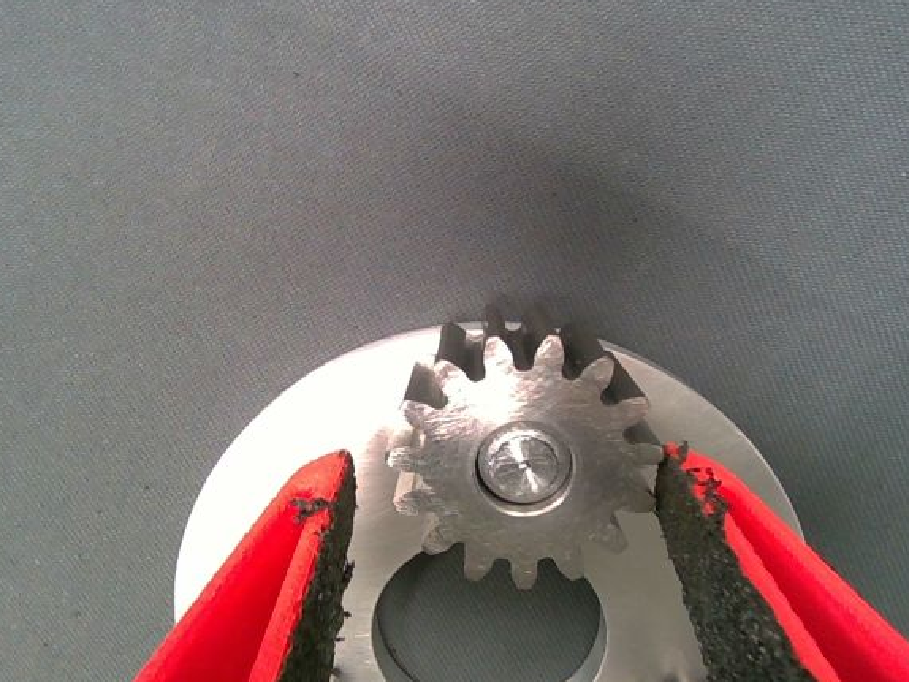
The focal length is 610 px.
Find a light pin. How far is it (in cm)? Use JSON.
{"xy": [521, 466], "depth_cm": 9.2}
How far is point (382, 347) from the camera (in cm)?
12.1
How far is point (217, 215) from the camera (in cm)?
12.0
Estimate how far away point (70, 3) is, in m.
0.112
